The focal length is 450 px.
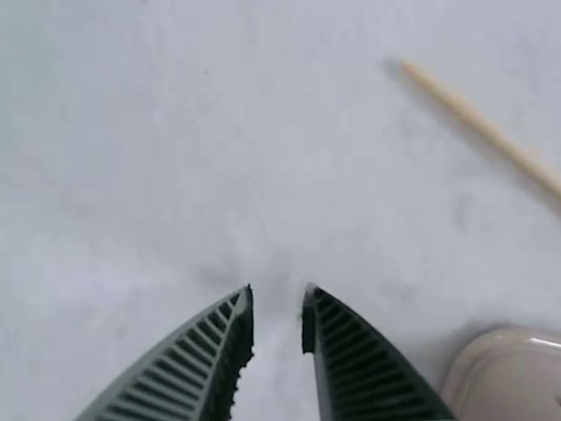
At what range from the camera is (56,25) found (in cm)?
12.6

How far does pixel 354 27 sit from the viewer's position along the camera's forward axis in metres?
0.133

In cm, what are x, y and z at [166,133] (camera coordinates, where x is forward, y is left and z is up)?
(13.7, 3.5, 2.4)

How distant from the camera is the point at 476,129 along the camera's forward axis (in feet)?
0.469

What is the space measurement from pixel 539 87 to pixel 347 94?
0.198ft

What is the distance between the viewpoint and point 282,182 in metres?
0.143

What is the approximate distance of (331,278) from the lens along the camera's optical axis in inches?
6.01

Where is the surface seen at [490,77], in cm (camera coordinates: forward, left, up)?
(14.0, -6.4, 4.1)

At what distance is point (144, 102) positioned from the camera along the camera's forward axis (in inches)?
5.27

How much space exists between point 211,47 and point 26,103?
57 millimetres

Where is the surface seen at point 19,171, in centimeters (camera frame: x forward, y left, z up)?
(13.6, 8.0, 1.2)

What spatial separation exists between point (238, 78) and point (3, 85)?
0.069 meters

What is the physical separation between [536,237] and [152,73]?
0.446 ft

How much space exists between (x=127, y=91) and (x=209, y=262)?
5.9 cm

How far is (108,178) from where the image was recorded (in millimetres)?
139

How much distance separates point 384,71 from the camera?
13.7 centimetres

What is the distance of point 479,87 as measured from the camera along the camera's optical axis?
14.0 centimetres
